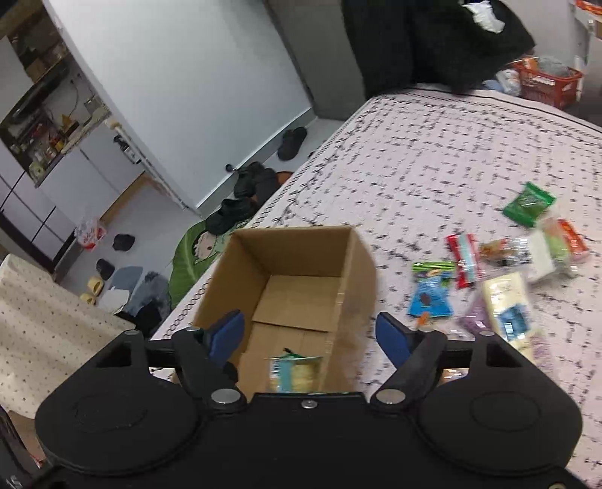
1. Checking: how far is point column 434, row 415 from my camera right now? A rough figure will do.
Approximately 5 cm.
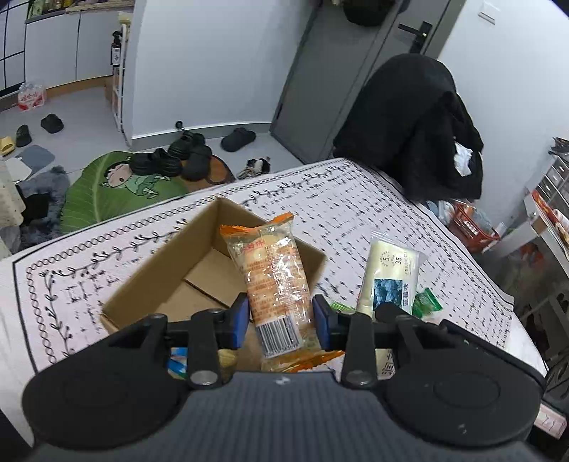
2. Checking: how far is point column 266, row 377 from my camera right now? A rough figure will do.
Approximately 6 cm.
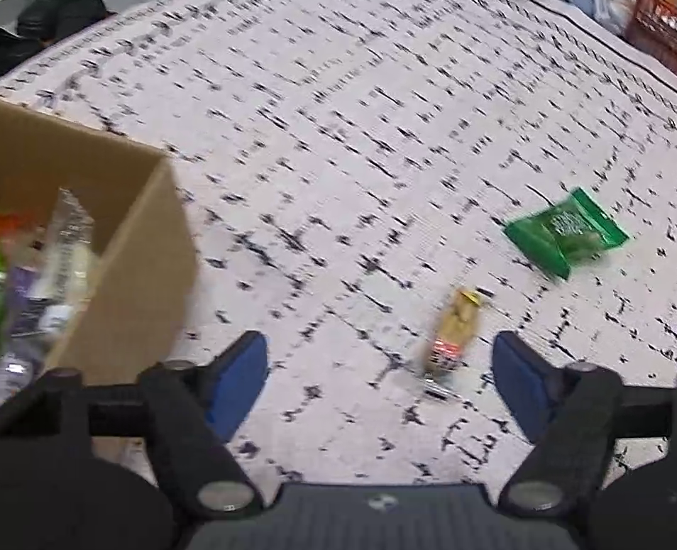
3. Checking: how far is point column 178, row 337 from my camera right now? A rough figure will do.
Approximately 25 cm.
